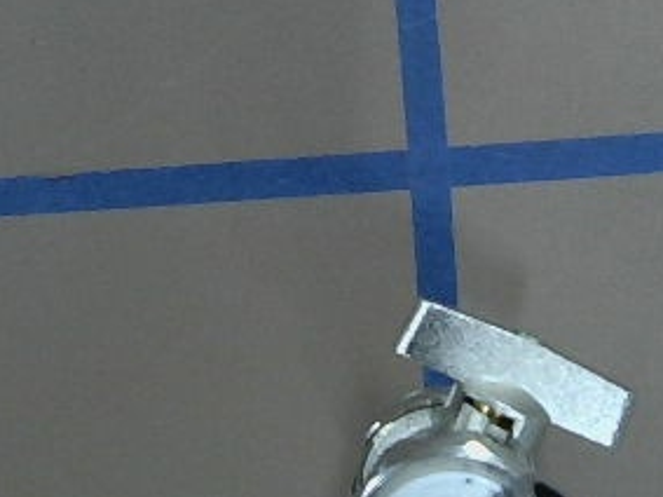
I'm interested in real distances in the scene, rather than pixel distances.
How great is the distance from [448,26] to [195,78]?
65mm

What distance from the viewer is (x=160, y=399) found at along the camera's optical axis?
280 millimetres

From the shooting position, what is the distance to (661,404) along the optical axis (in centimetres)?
26.8

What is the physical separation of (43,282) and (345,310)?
78 millimetres

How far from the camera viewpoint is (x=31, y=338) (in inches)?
11.08

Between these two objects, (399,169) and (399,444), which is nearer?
(399,444)

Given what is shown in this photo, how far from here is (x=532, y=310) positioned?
269mm

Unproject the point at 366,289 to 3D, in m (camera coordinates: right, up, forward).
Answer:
(0.009, -0.010, 0.272)

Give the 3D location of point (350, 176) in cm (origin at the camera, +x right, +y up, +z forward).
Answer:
(0.5, 1.8, 27.0)

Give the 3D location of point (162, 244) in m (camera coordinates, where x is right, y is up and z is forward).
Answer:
(-0.043, 0.001, 0.276)

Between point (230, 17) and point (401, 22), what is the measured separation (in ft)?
0.141

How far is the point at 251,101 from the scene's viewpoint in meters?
0.270

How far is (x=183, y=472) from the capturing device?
281 millimetres

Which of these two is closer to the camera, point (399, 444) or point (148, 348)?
point (399, 444)

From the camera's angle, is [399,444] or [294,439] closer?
[399,444]

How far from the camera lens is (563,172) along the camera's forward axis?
0.265 m

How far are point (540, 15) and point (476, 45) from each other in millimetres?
17

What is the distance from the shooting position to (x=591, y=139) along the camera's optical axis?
0.865 feet

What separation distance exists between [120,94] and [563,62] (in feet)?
0.365

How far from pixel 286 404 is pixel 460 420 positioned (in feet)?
0.238

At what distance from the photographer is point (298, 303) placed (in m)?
0.274
